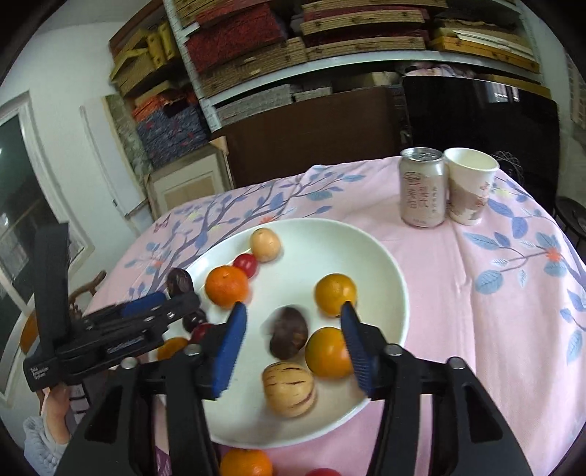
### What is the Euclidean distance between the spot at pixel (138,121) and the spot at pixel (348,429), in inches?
68.9

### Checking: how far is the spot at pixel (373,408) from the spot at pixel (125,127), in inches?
68.2

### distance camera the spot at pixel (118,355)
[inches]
3.8

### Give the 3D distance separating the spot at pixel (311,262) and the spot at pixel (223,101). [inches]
43.7

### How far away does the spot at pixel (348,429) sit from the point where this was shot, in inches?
4.8

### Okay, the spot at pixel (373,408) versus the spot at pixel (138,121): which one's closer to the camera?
spot at pixel (373,408)

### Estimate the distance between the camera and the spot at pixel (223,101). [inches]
37.1

